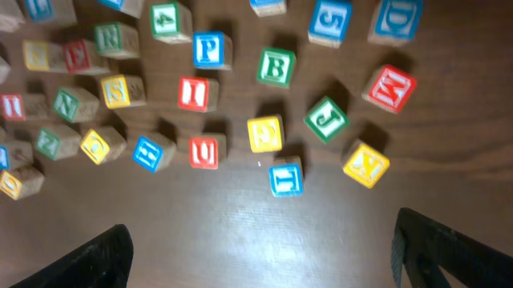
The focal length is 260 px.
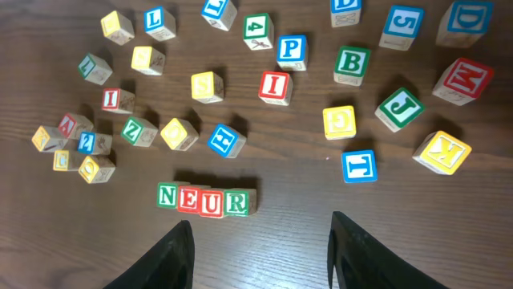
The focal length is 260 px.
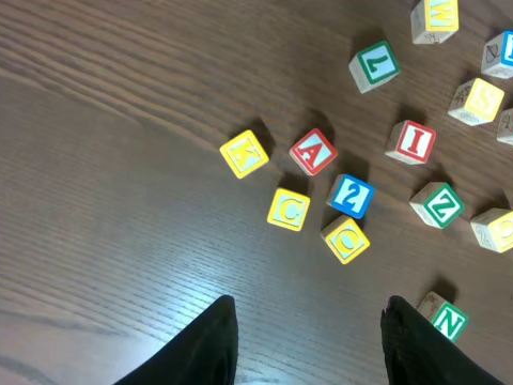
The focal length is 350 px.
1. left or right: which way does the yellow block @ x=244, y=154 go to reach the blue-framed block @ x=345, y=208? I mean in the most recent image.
Right
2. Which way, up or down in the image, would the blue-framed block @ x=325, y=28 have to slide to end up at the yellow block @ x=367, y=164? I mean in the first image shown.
Down
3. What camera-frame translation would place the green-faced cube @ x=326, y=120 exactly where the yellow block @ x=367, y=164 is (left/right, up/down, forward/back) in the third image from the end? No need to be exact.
37 millimetres right, then 40 millimetres down, then 1 millimetre back
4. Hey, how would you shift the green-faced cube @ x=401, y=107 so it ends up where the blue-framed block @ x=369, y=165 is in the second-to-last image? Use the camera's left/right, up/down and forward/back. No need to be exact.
29 millimetres left, then 56 millimetres down, then 4 millimetres forward
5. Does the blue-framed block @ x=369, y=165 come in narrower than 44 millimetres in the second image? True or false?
True
